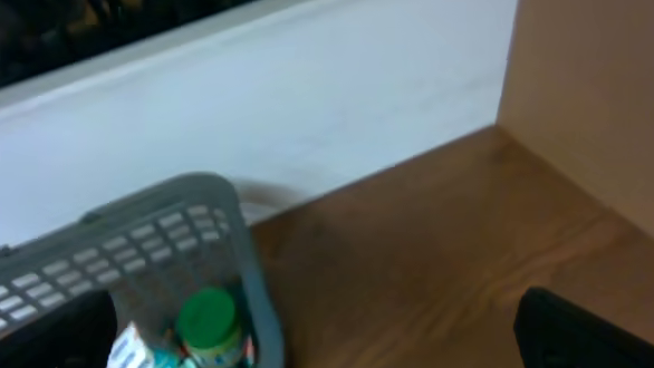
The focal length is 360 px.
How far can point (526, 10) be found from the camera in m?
0.635

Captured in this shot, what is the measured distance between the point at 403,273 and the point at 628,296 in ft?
1.038

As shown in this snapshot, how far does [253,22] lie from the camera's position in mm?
519

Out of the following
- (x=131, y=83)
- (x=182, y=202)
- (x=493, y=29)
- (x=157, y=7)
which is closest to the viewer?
(x=182, y=202)

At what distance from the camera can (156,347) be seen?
0.412 m

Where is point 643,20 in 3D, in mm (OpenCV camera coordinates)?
(408, -211, 474)

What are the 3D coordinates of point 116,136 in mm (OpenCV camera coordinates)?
(-319, -72, 541)

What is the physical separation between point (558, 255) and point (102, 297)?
655 mm

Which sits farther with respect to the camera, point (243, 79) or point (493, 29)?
point (493, 29)

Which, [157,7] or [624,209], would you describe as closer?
[157,7]

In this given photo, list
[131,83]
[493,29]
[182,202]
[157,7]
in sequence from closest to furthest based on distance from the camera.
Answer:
1. [182,202]
2. [131,83]
3. [157,7]
4. [493,29]

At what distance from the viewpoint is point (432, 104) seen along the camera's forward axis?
0.726 m

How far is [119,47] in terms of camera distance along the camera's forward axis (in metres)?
0.547

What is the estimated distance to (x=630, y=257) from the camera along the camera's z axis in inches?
21.95

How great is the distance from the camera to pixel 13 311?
442 millimetres

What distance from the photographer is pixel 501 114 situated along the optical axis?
0.795 m

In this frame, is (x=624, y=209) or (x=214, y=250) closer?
(x=214, y=250)

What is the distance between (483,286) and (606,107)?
33.5 cm

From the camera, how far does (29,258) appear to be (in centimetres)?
41.5

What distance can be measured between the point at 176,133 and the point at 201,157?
6.1 cm

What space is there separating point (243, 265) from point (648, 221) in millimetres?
624

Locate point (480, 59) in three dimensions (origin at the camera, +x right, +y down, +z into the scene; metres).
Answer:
(0.295, -0.240, 0.702)

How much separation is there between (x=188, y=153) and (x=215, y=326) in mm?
309
